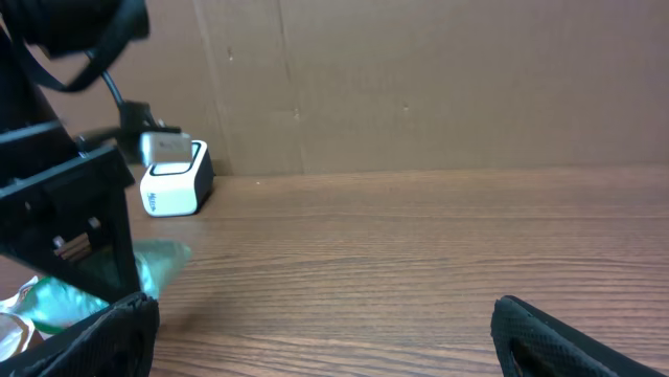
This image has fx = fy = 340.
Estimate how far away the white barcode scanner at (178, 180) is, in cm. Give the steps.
True span ~ 11.8 cm
Endpoints: (140, 190), (212, 172)
Span in pixels = sqrt((212 - 140)**2 + (190 - 172)**2) = 74 px
Distance = focal length * true span / span in pixels = 340 * 11.8 / 74 = 54.2 cm
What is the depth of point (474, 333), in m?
0.297
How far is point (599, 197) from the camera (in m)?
0.479
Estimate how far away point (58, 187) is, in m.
0.191
